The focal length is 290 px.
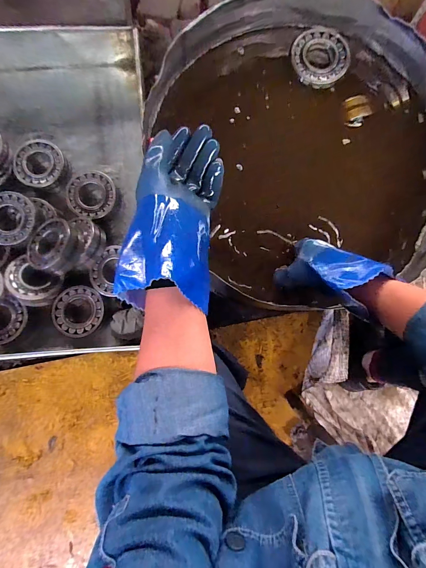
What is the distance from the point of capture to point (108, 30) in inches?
25.14

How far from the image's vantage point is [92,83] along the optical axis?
0.714m

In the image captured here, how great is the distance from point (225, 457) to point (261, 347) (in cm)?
55.2

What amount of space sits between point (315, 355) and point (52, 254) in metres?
0.683

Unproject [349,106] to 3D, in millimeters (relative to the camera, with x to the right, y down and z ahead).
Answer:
(271, -352, 580)

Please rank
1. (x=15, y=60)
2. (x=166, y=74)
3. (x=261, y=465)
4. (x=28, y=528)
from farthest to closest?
(x=28, y=528), (x=15, y=60), (x=166, y=74), (x=261, y=465)

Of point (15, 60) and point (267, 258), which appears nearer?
point (267, 258)

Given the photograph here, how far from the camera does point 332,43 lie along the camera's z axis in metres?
0.565

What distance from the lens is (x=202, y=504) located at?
234mm

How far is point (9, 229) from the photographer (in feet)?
2.127

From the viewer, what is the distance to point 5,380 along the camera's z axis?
2.638 feet

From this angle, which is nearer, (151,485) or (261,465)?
(151,485)

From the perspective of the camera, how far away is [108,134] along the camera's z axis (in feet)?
2.331

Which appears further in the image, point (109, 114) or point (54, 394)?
point (54, 394)

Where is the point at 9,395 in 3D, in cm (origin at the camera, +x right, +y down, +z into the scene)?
(-55.7, 30.6, 79.9)

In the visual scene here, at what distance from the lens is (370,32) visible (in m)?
0.555

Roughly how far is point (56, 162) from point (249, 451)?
2.335 feet

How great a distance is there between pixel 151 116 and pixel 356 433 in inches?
35.13

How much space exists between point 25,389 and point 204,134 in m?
0.809

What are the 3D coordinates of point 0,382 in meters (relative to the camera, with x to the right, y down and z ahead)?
(-0.585, 0.270, 0.805)

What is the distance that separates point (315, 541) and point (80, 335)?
1.882ft

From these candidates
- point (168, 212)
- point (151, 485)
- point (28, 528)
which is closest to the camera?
point (151, 485)

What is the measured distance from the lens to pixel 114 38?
65.3 centimetres
